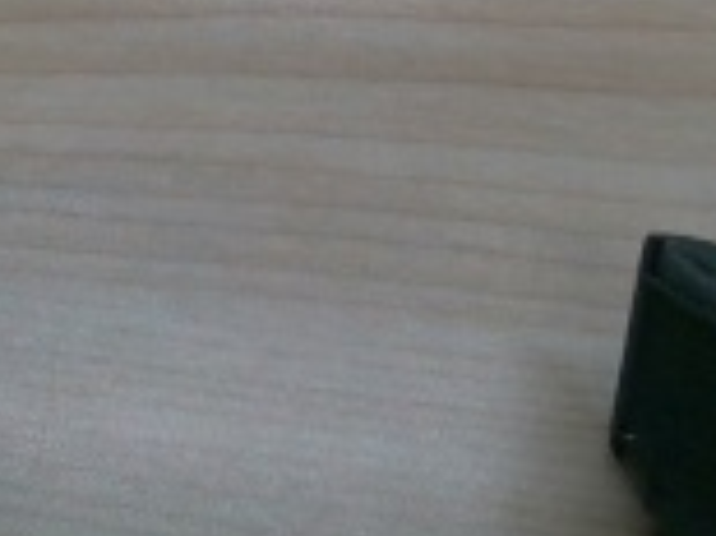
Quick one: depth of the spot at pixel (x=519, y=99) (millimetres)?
130
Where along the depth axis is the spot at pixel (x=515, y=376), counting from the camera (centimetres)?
11.3
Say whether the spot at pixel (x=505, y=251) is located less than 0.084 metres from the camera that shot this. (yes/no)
No
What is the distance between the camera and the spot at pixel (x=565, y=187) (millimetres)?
125
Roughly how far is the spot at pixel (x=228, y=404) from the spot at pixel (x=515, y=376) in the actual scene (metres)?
0.031
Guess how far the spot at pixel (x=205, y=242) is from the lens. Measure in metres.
0.113
